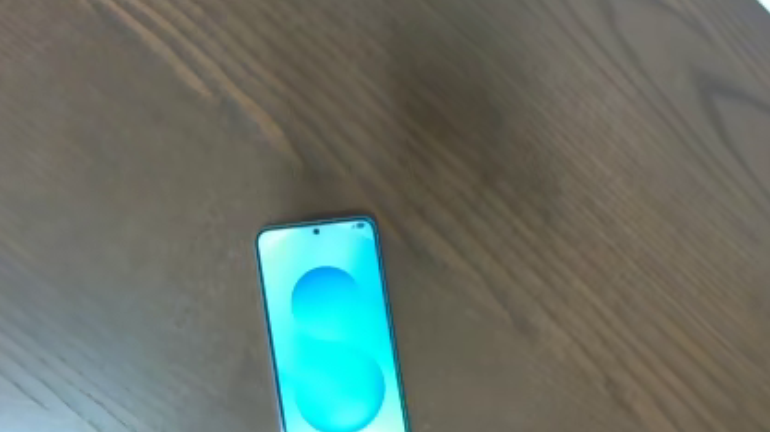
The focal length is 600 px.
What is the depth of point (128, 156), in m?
0.319
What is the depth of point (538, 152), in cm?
40.2
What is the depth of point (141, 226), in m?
0.318
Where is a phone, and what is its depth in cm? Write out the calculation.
Pixel: (324, 287)
Edges: (273, 360), (393, 340)
Apparent size = sqrt((393 - 273)^2 + (360 - 340)^2) = 122 px
Actual size: about 6.8 cm
Distance = focal length * actual size / apparent size = 600 * 6.8 / 122 = 33.4 cm
